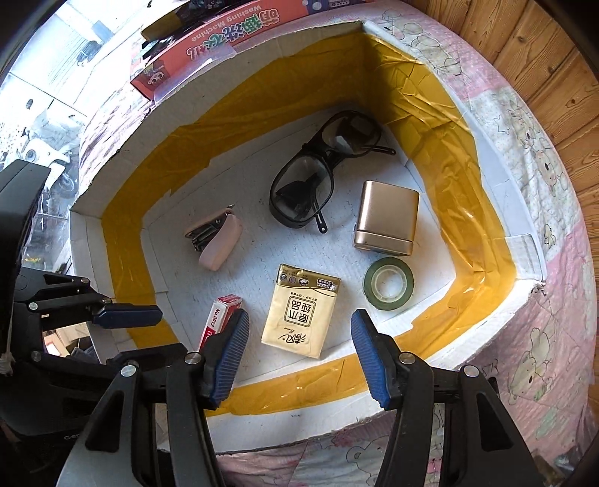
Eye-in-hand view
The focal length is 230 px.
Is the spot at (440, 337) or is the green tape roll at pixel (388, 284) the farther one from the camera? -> The green tape roll at pixel (388, 284).
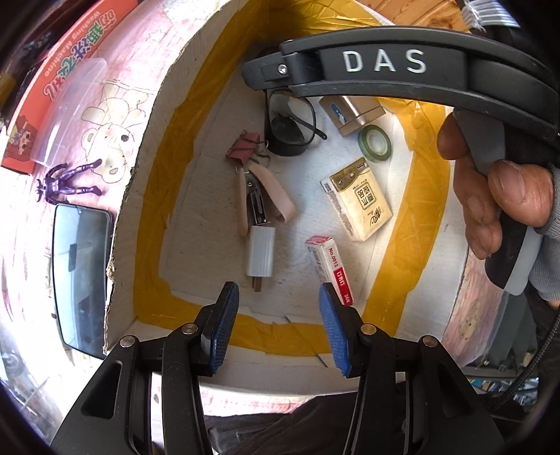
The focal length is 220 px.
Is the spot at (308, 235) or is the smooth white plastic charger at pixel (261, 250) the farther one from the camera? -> The spot at (308, 235).
